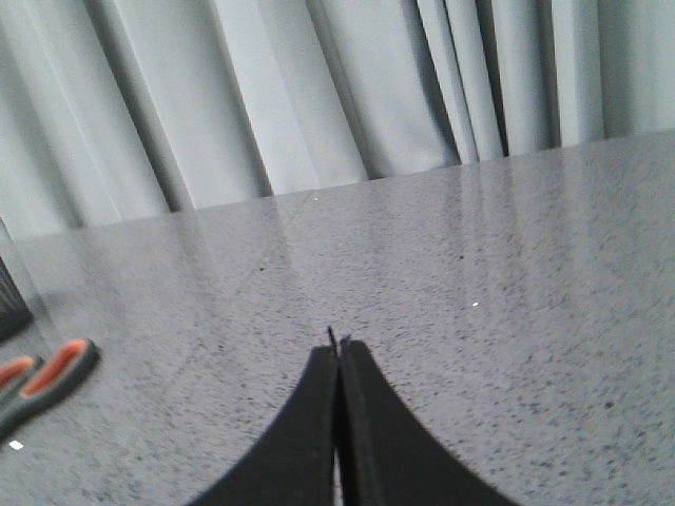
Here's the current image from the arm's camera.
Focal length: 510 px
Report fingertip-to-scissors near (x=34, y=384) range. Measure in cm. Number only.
30.4
